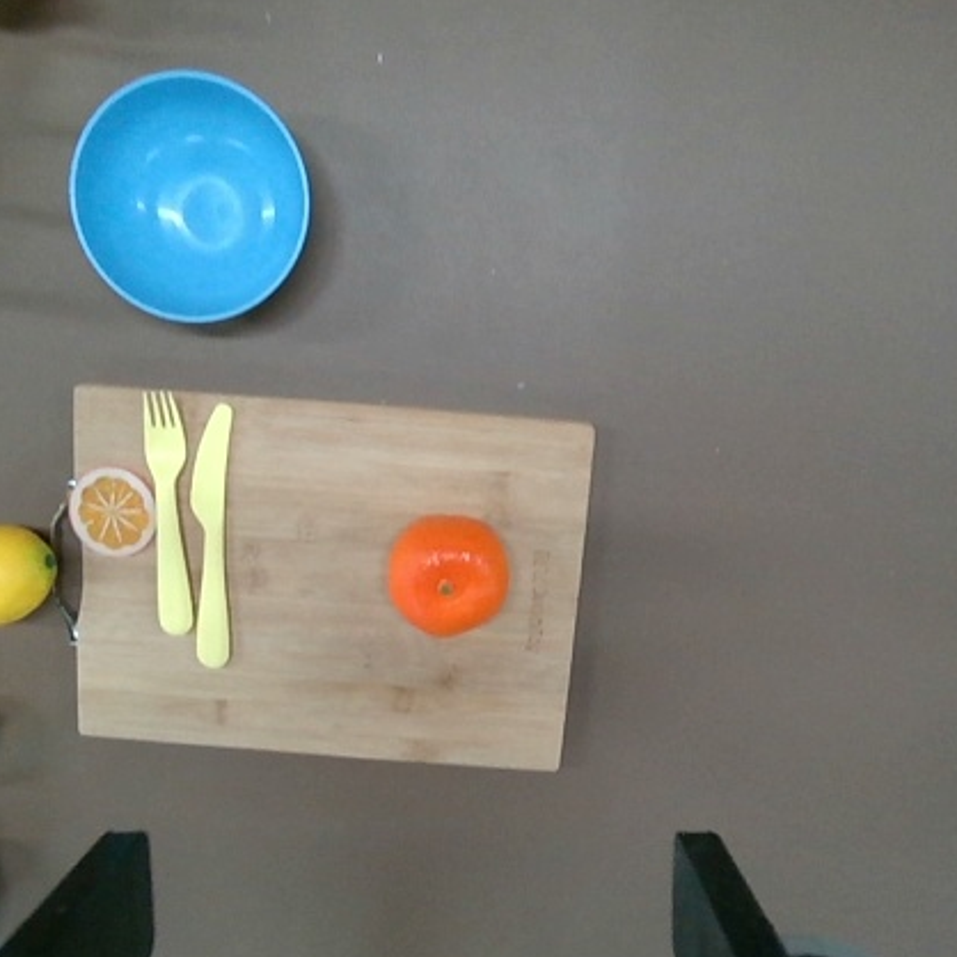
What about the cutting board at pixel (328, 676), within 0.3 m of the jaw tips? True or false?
false

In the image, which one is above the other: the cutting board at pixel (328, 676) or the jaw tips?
In the image, the cutting board at pixel (328, 676) is above the jaw tips.

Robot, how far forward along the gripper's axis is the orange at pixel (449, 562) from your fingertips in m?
0.355 m.

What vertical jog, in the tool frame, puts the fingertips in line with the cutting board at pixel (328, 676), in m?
Move the gripper 0.082 m down.

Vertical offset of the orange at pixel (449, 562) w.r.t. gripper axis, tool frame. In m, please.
A correction of 0.004 m up.

